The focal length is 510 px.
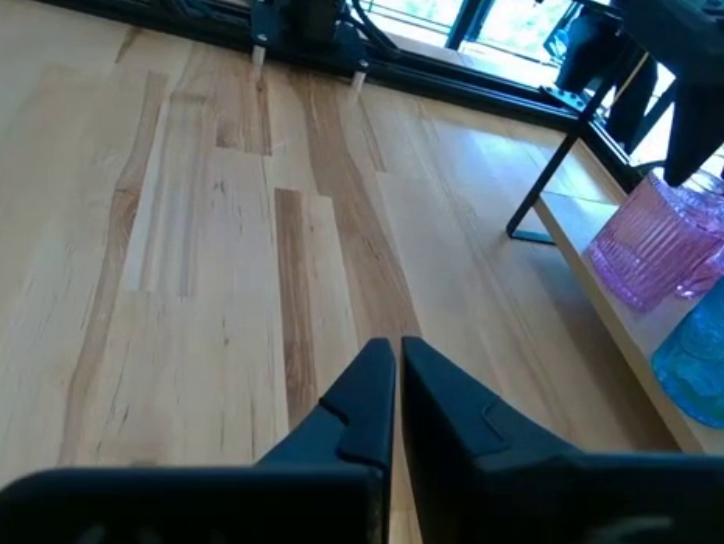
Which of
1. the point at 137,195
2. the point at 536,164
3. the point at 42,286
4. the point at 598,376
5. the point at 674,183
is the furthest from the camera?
the point at 536,164

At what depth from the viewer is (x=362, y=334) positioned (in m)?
0.301

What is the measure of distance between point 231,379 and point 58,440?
78 millimetres

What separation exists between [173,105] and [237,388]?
0.266 m

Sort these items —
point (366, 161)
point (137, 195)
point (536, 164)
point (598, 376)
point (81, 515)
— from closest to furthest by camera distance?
point (81, 515) → point (137, 195) → point (598, 376) → point (366, 161) → point (536, 164)

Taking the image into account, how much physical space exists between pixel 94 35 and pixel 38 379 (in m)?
0.358

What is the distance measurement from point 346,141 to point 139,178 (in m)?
0.193

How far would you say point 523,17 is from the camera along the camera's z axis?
9.425ft

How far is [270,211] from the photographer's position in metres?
0.353

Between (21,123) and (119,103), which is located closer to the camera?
(21,123)

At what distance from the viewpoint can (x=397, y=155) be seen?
47.1 centimetres

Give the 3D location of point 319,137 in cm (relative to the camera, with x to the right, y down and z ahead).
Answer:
(-3.7, -11.8, 44.6)

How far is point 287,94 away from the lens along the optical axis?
48.3 cm

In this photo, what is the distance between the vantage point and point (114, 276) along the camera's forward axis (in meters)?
0.269

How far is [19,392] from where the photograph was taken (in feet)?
0.693

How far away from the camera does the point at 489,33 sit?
290.0cm

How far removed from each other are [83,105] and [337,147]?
0.658 feet

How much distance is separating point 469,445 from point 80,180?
323 millimetres

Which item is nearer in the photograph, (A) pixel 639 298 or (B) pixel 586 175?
(A) pixel 639 298

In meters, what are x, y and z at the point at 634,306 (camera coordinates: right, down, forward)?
(0.179, 0.022, 0.336)

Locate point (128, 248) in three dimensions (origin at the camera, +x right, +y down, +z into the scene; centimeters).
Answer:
(-13.5, -1.4, 28.7)

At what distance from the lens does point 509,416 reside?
0.069m

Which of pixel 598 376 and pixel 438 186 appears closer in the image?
pixel 598 376
